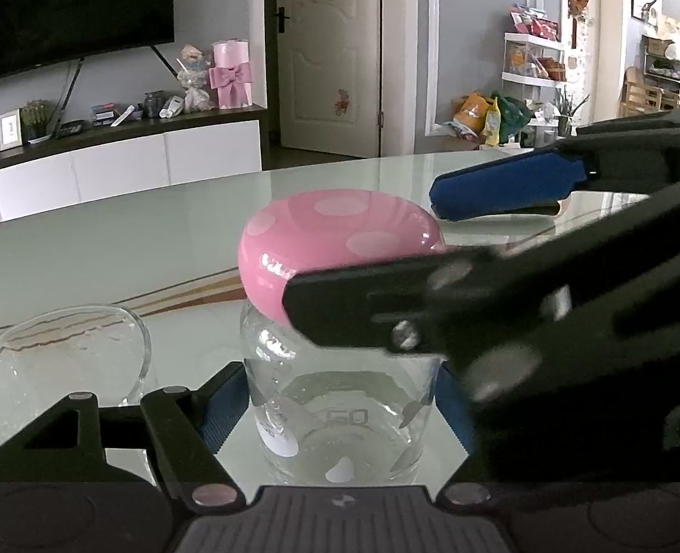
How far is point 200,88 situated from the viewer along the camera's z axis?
1.602 m

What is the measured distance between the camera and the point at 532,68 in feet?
6.583

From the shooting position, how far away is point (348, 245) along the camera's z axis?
0.095m

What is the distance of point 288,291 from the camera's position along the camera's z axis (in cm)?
9.7

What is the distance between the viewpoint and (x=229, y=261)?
1.179ft
